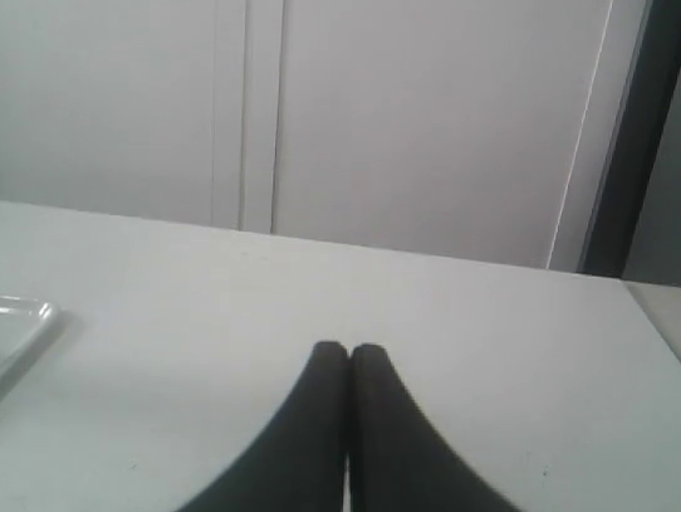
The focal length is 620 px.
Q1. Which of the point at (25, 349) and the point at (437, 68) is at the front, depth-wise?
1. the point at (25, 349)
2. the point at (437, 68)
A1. 1

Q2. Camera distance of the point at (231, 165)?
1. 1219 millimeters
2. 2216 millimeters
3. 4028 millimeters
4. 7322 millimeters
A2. 1

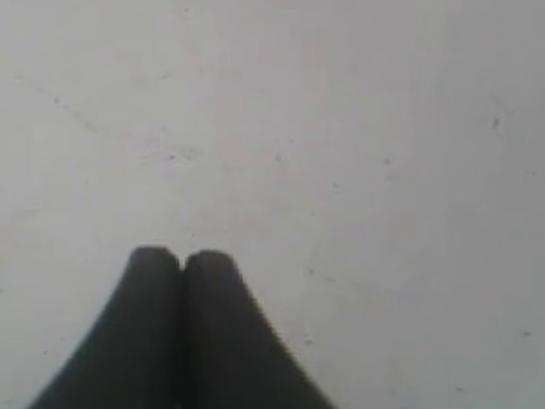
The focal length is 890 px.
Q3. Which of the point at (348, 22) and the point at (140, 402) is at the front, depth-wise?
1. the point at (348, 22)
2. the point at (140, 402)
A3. 2

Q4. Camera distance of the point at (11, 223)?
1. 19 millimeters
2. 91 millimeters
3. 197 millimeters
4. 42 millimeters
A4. 3

